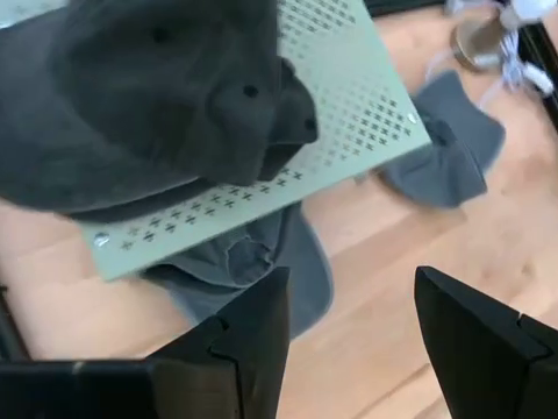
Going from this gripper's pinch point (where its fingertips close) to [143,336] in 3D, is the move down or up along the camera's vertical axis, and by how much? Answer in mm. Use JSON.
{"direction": "down", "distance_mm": 113}

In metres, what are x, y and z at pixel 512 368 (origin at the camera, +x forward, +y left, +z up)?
(0.058, -0.038, -0.026)

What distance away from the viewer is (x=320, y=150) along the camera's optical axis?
0.334m

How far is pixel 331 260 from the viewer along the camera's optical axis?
1.567ft

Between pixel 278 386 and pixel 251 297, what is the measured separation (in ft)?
0.076

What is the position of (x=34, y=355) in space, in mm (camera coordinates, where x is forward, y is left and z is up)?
(379, 231, -139)

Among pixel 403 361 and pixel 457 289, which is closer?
pixel 457 289

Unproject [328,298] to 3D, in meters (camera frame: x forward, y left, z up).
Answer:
(0.428, -0.058, -0.102)

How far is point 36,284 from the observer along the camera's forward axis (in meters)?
0.392

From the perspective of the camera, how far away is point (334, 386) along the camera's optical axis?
0.444 metres

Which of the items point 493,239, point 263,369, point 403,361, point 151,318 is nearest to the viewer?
point 263,369

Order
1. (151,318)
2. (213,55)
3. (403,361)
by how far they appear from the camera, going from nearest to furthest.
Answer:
1. (213,55)
2. (151,318)
3. (403,361)

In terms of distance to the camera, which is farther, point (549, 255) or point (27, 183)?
point (549, 255)

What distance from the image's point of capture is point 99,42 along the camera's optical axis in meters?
0.206

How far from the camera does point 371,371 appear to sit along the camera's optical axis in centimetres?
46.0

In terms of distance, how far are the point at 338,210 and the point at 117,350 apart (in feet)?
0.978

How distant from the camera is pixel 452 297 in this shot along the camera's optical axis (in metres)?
0.079

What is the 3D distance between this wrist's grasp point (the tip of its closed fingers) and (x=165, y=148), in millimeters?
164

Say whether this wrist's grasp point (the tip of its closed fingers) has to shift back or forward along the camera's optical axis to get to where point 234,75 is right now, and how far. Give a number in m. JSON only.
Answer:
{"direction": "forward", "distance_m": 0.104}

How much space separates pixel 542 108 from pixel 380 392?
581mm

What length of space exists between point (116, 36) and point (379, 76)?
0.251m

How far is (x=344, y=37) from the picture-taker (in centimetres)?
36.7

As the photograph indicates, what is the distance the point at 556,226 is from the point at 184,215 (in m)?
0.628

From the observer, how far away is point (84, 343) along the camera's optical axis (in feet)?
1.285

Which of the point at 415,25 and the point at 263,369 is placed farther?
the point at 415,25

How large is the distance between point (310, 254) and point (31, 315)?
0.282 meters

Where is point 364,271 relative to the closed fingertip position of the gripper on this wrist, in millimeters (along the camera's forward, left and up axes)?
(379, -92, -62)
